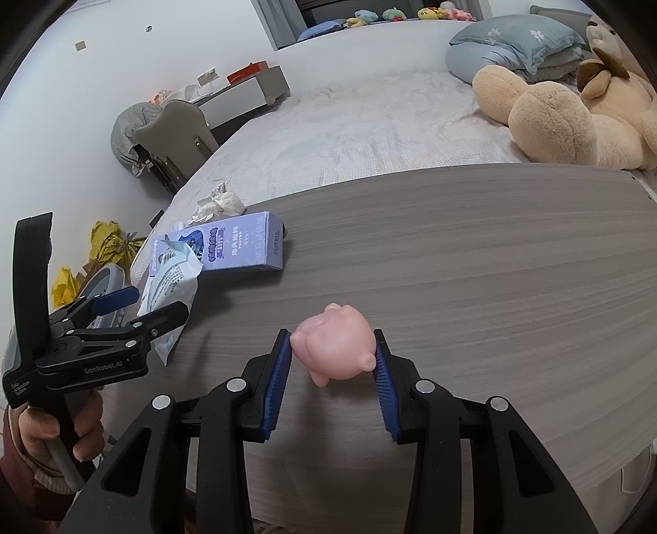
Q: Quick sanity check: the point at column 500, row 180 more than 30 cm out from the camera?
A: No
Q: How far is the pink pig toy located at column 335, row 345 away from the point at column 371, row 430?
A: About 6.2 cm, straight-line.
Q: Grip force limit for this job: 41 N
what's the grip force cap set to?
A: The grip force limit is 41 N.
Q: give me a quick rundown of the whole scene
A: A gripper with blue-padded jaws has a small pink pig toy between its fingers above a grey wood-grain table. A purple-blue box and a light-coloured packet are on the left of the table, near a hand holding another black gripper. Behind it there's a bed with white bedding, blue pillows and a big tan teddy bear, plus a chair and a small cabinet by the wall.
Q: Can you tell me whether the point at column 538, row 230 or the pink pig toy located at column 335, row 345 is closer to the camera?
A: Should be the pink pig toy located at column 335, row 345.
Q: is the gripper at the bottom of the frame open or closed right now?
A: It's partly open, with its jaws on either side of a small pink toy.
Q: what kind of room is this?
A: It looks like a bedroom, with a bed behind the table.
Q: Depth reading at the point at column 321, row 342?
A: Depth: 10.1 cm.
